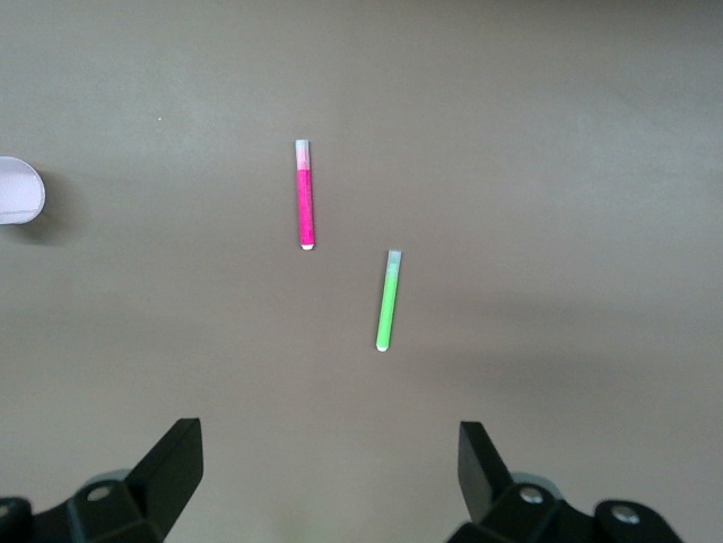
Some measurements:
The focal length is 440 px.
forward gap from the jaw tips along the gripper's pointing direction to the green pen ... 39.7cm
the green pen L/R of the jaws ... right
